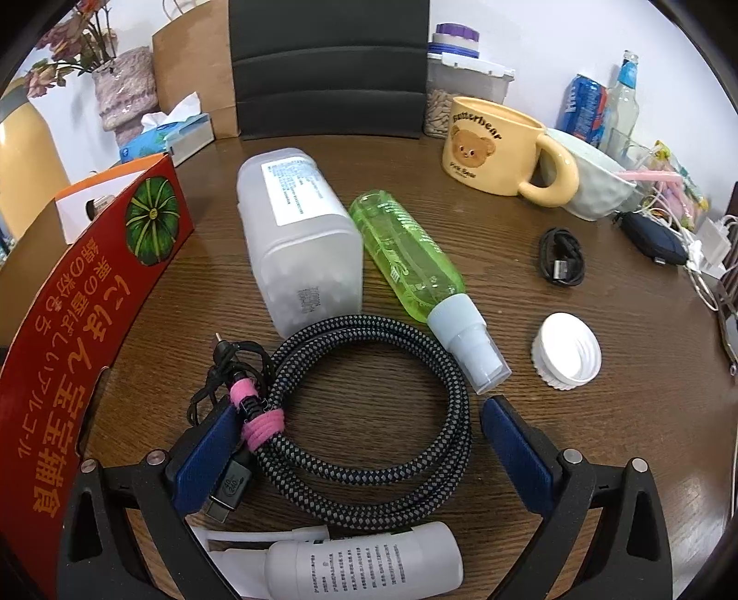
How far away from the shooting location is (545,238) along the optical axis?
163 millimetres

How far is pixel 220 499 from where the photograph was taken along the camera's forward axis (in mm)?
77

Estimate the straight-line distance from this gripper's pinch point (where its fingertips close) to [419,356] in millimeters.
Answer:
31

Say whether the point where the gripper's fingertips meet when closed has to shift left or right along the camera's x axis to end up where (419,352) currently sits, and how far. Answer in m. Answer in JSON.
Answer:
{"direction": "right", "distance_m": 0.022}

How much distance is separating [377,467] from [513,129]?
0.816 ft

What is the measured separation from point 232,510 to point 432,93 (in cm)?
41.1

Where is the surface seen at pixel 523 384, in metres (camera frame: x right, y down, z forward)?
(0.077, 0.034, 0.119)

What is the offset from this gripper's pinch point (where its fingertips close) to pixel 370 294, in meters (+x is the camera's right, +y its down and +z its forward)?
(0.002, -0.047, 0.021)

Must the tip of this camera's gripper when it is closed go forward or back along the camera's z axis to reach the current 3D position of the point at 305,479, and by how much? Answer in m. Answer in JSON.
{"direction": "back", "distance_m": 0.034}

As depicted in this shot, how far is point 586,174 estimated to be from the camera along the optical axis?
171mm

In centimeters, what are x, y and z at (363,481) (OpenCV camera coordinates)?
(0.0, 5.6, 8.3)

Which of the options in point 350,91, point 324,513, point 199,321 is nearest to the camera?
point 324,513

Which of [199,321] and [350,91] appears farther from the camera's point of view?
[350,91]

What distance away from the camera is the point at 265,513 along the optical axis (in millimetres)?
86

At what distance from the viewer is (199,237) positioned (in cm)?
18.3

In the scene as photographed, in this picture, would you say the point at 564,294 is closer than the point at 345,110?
Yes

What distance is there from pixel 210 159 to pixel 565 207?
1.376 feet

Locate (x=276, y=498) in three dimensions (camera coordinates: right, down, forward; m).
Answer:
(-0.034, 0.072, 0.090)

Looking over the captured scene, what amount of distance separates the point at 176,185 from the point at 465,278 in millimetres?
205

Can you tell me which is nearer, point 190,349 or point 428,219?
point 190,349

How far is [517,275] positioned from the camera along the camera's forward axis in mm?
163

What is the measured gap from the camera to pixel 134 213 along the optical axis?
121 mm

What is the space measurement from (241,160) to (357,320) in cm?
27.1

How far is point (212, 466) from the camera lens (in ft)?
0.235

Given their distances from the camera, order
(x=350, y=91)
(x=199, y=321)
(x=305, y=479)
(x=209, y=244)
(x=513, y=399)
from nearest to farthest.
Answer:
(x=305, y=479)
(x=513, y=399)
(x=199, y=321)
(x=209, y=244)
(x=350, y=91)

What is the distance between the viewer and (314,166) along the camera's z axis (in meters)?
0.118

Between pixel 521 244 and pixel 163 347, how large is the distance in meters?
0.244
